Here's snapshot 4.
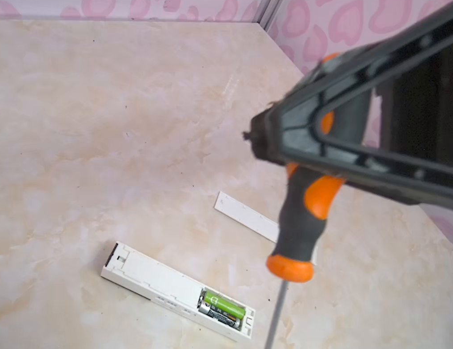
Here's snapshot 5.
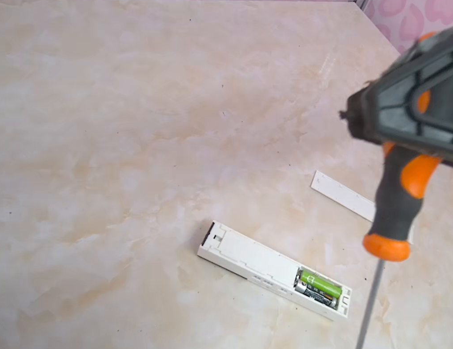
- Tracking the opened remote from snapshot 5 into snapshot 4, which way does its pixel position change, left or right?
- left
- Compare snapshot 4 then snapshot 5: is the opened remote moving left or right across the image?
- right
